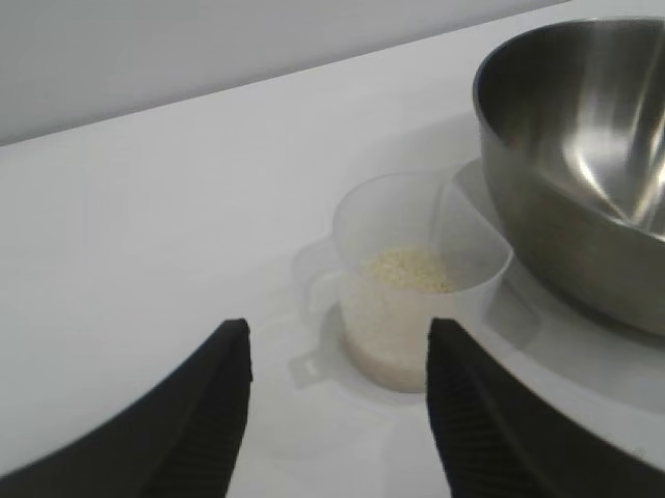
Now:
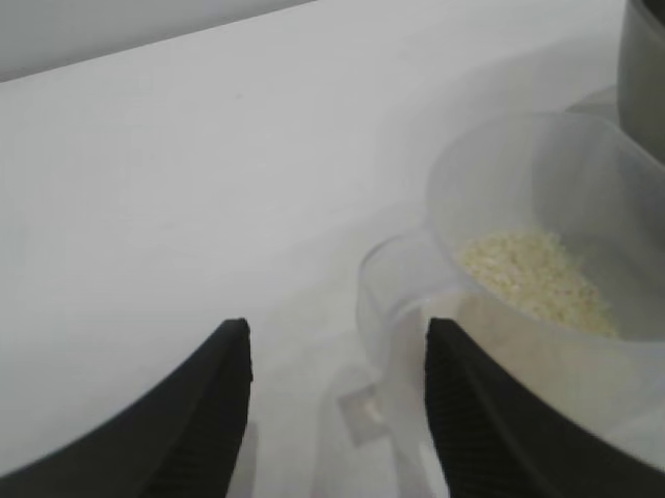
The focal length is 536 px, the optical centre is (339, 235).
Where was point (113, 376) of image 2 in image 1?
[131, 351]
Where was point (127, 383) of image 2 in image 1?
[141, 356]
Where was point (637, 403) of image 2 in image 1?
hidden
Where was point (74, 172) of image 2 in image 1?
[96, 209]
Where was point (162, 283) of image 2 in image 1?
[166, 289]
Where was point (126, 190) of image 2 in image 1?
[137, 222]
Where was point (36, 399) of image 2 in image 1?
[77, 367]
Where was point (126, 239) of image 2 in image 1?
[138, 258]
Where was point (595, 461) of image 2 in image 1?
on the gripper
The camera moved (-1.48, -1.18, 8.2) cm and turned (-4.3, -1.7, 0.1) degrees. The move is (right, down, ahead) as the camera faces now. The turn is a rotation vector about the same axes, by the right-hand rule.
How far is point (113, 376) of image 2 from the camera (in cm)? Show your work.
In image 1: (131, 351)
Lens distortion: small
With the camera's turn undone = (131, 351) rotated by (4.3, 1.7, -0.1) degrees = (152, 309)
Shift in y = 309 - 376 = -67 px
Pixels from centre = 309 - 235 = 74 px
Depth = (focal length * move down - pixels from centre * move ahead) / shift = (536 * (-1.18) - 74 * 8.2) / (-67) = (-632.48 - 606.8) / (-67) = -1239.28 / (-67) = 18.5 cm
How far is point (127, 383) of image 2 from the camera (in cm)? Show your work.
In image 1: (141, 356)
Lens distortion: small
With the camera's turn undone = (141, 356) rotated by (4.3, 1.7, -0.1) degrees = (162, 314)
Shift in y = 314 - 383 = -69 px
Pixels from centre = 314 - 235 = 79 px
Depth = (focal length * move down - pixels from centre * move ahead) / shift = (536 * (-1.18) - 79 * 8.2) / (-69) = (-632.48 - 647.8) / (-69) = -1280.28 / (-69) = 18.6 cm
